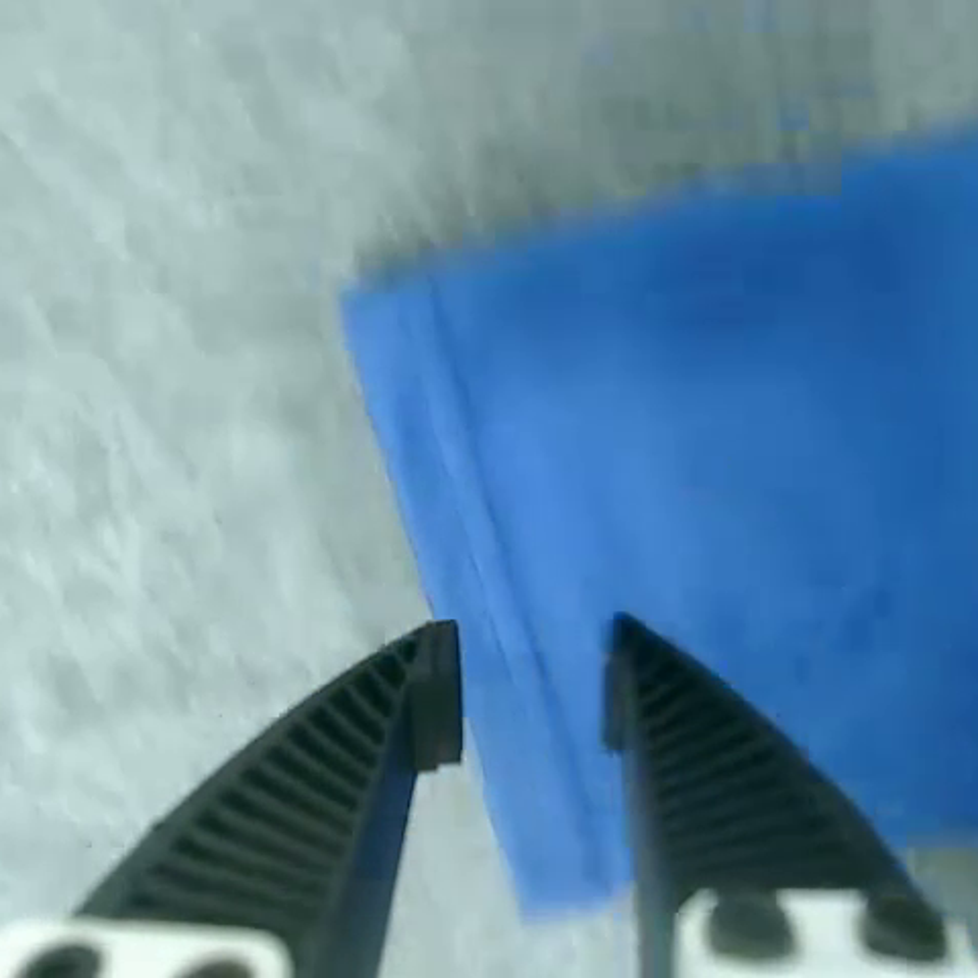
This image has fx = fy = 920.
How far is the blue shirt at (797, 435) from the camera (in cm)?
19.2
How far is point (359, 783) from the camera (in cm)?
10.0
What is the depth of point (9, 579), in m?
0.200
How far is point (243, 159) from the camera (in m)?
0.178
